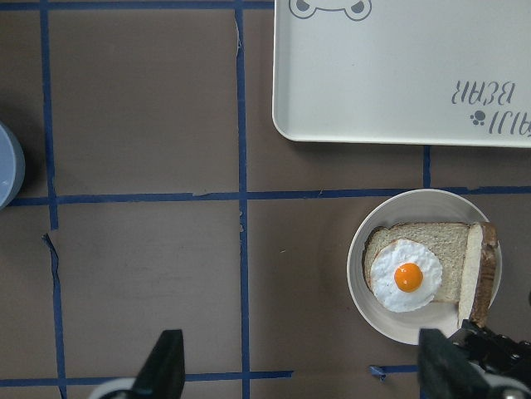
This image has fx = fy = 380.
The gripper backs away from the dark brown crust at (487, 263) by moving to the left.
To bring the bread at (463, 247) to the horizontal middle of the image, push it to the left.
